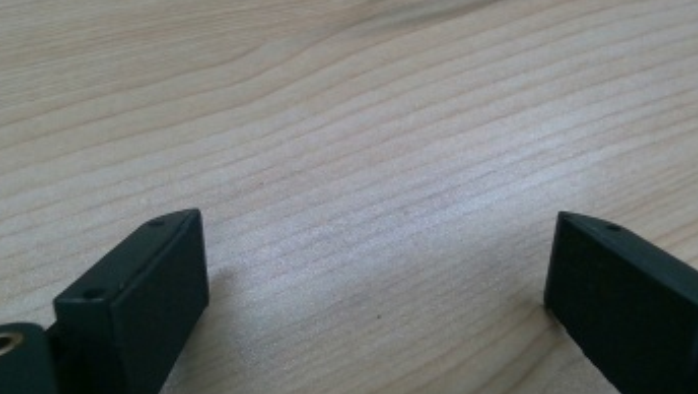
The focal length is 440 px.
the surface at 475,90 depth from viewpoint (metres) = 0.138
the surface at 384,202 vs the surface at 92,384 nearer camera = surface at 92,384
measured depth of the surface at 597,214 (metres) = 0.118
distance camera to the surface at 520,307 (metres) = 0.104
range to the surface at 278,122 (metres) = 0.128
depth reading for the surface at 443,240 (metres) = 0.111
